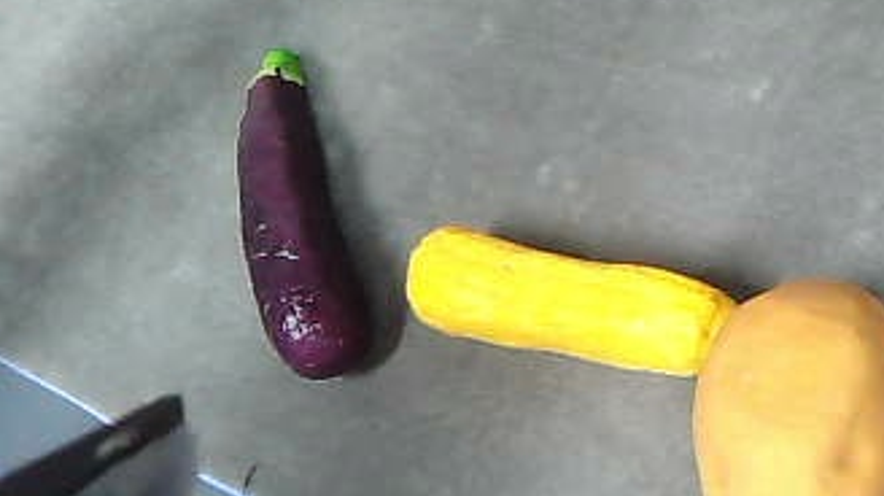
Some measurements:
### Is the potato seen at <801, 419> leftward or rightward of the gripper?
Right

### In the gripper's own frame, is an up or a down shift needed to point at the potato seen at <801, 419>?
Down

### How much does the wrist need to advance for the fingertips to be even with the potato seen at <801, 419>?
17.7 centimetres

